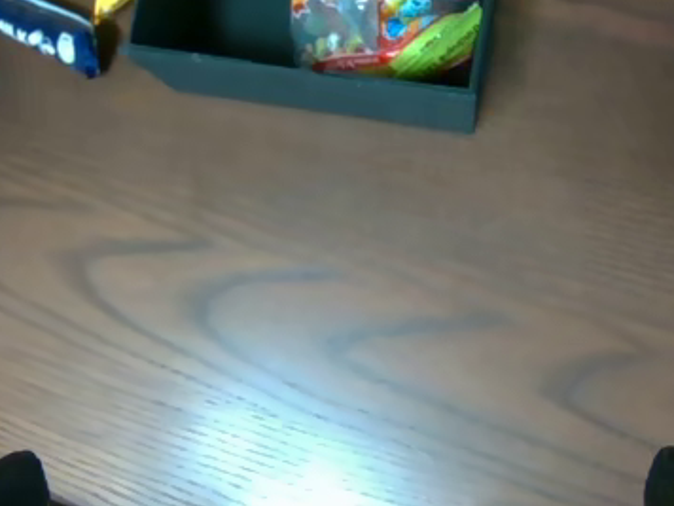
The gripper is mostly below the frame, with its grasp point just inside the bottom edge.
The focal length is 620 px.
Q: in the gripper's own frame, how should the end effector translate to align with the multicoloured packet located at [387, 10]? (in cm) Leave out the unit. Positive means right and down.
[2.7, -6.2]
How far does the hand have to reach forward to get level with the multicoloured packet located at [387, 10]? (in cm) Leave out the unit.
31.8
